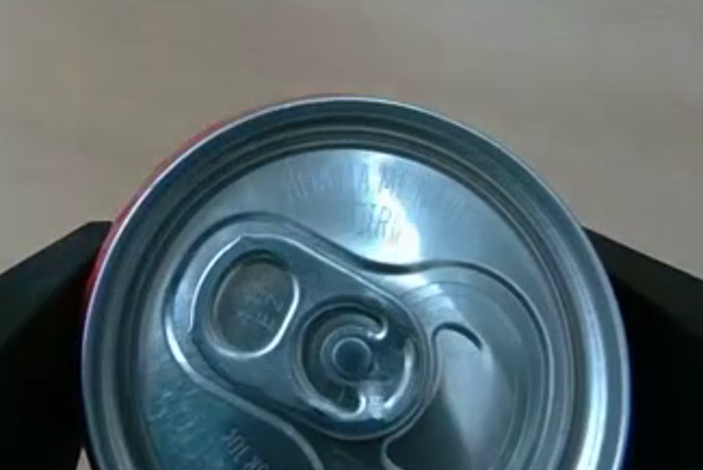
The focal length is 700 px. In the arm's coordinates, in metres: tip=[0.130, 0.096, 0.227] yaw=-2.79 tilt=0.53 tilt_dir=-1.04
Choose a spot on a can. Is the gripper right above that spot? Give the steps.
Can: pixel (355, 306)
Going straight down, the gripper lands at: (326, 256)
Offset right in the picture ~ 0.003 m
Offset up in the picture ~ -0.005 m
Picture right, in the arm's axes = (cos(yaw), sin(yaw)) = (cos(-2.79), sin(-2.79)) = (-0.939, -0.344)
Picture up, in the arm's axes = (-sin(yaw), cos(yaw)) = (0.344, -0.939)
Move = offset right * picture right + offset up * picture up = 0.003 * (-0.939, -0.344) + (-0.005) * (0.344, -0.939) = (-0.005, 0.004) m
Goal = tip + move = (0.130, 0.096) + (-0.005, 0.004) = (0.125, 0.100) m
Length of the move = sqrt((-0.005)**2 + 0.004**2) = 0.006 m
Lined up (within 0.02 m)? 0.006 < 0.02, so yes
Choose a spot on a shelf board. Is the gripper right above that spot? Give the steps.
Shelf board: pixel (213, 20)
Going straight down, the gripper lands at: (326, 256)
Offset right in the picture ~ -0.036 m
Offset up in the picture ~ 0.074 m
Picture right, in the arm's axes = (cos(yaw), sin(yaw)) = (cos(-2.79), sin(-2.79)) = (-0.939, -0.344)
Picture up, in the arm's axes = (-sin(yaw), cos(yaw)) = (0.344, -0.939)
Move = offset right * picture right + offset up * picture up = -0.036 * (-0.939, -0.344) + 0.074 * (0.344, -0.939) = (0.059, -0.057) m
Goal = tip + move = (0.130, 0.096) + (0.059, -0.057) = (0.189, 0.039) m
Length of the move = sqrt(0.059**2 + (-0.057)**2) = 0.082 m
Lined up (within 0.02 m)? 0.082 >= 0.02, so no
